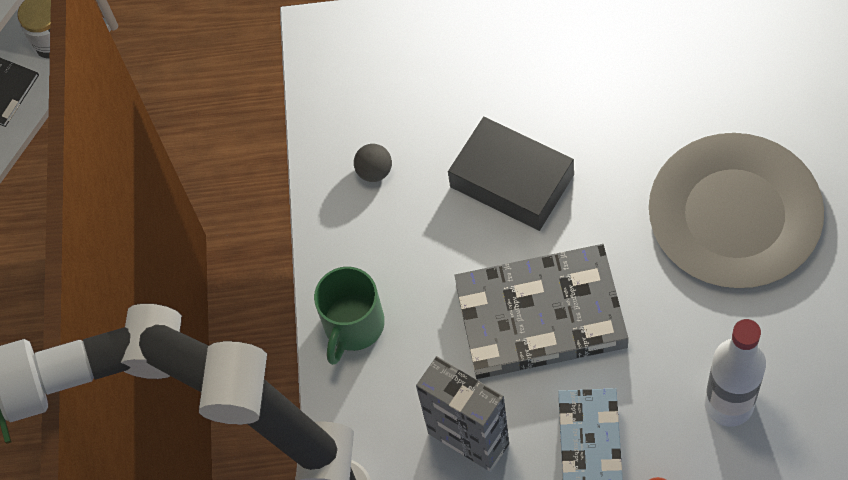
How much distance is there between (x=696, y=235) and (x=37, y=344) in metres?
1.309

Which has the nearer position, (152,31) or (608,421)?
(608,421)

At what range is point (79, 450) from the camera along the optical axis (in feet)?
6.331

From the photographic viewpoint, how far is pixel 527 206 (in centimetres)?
207.7

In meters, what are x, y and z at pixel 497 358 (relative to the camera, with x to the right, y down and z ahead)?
(0.090, 0.145, 2.008)

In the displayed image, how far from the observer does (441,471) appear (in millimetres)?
1986

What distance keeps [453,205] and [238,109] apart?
100.8 cm

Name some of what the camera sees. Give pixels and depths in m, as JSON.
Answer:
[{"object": "mug", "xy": [348, 310], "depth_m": 2.083}, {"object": "box", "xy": [511, 173], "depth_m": 2.099}]

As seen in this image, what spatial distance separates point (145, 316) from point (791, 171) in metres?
0.850

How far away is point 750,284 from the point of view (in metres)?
2.038

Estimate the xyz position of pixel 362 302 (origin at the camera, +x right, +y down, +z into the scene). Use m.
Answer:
(-0.078, 0.079, 2.086)

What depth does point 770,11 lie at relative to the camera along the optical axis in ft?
7.294

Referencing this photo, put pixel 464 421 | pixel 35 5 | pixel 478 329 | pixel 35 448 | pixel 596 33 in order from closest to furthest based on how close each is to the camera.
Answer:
pixel 464 421 → pixel 478 329 → pixel 596 33 → pixel 35 448 → pixel 35 5

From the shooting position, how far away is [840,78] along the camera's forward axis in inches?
85.44

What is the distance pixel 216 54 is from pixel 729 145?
50.30 inches

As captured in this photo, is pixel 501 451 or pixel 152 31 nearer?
pixel 501 451

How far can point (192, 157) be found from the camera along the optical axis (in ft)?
9.889

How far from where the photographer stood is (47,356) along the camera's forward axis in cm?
178.5
